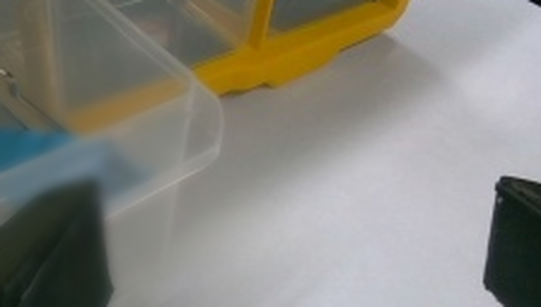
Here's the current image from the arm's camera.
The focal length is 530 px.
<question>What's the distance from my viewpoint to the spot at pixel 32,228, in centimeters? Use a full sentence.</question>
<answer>The estimated depth of the spot at pixel 32,228 from the camera is 7.6 cm.</answer>
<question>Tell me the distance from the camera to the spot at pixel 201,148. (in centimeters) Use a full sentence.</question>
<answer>The spot at pixel 201,148 is at a depth of 12.8 cm.</answer>
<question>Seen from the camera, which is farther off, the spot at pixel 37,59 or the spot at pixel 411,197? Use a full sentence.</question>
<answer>Of the spot at pixel 37,59 and the spot at pixel 411,197, the one sitting further away is the spot at pixel 411,197.</answer>
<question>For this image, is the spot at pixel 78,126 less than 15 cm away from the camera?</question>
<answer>no</answer>
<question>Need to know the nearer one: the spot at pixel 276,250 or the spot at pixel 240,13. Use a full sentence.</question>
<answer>Looking at the spot at pixel 276,250 and the spot at pixel 240,13, what sits nearer the lens is the spot at pixel 276,250.</answer>
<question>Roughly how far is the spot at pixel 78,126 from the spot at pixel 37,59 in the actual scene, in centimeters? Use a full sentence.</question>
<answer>Measured point to point, the spot at pixel 78,126 and the spot at pixel 37,59 are 3.0 cm apart.</answer>
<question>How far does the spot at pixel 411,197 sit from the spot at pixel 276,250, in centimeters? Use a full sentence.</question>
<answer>The vector from the spot at pixel 276,250 to the spot at pixel 411,197 has a length of 8.3 cm.</answer>
